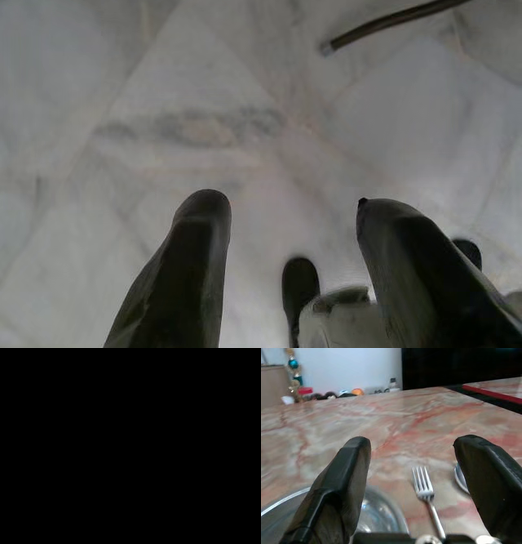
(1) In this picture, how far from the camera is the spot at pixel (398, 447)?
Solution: About 0.333 metres
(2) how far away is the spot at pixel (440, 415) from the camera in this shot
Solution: About 0.480 metres
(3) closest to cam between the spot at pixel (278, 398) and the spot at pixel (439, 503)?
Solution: The spot at pixel (439, 503)
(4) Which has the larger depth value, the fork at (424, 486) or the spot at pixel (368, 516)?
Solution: The fork at (424, 486)
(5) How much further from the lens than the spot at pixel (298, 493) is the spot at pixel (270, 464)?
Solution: About 0.143 metres
